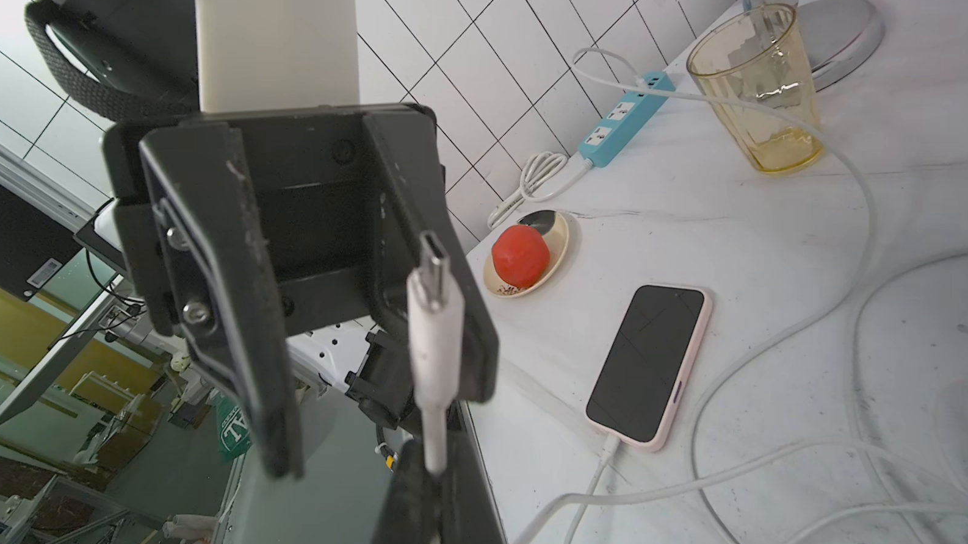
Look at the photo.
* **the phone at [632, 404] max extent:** 15 cm
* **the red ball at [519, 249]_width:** 8 cm
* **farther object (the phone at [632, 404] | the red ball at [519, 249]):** the red ball
